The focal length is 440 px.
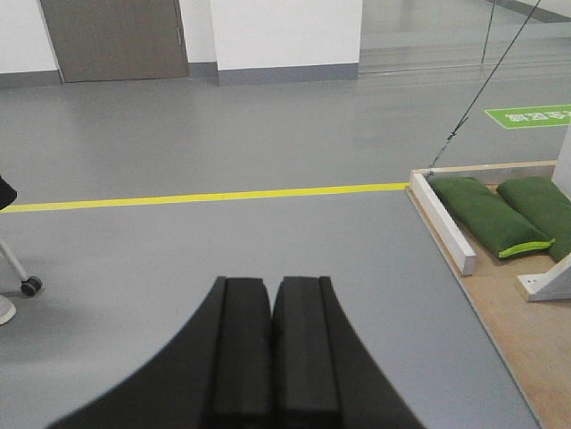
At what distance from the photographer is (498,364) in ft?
3.628

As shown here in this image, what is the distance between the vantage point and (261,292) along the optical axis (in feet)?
0.478

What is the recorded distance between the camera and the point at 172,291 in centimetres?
138.0

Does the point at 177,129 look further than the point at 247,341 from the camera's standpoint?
Yes

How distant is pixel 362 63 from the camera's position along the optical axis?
3.185 metres

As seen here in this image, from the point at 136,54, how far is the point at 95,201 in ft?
5.497

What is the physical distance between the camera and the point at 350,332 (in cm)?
11.5

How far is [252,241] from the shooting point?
5.160 ft

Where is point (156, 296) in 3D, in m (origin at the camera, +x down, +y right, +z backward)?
(0.314, -0.364, -1.368)

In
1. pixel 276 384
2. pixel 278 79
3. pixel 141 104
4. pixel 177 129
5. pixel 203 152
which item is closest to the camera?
pixel 276 384

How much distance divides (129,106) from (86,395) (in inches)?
80.46

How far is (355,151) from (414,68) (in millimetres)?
1334

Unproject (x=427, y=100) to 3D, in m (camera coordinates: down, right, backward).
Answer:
(-0.558, 0.910, -2.616)

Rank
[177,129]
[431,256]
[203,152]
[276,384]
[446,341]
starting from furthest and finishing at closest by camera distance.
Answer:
[177,129]
[203,152]
[431,256]
[446,341]
[276,384]

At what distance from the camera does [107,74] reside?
3.221 meters

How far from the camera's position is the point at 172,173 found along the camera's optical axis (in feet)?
6.656

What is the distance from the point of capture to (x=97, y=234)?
1.657 metres

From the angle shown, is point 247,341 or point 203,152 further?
point 203,152

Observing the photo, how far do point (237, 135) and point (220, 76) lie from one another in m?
0.845

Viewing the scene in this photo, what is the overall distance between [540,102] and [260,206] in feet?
5.979

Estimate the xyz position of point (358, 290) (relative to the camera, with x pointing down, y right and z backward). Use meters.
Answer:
(0.290, 0.256, -1.343)

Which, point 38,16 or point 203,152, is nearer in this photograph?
point 203,152

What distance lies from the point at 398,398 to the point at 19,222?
1.941 m
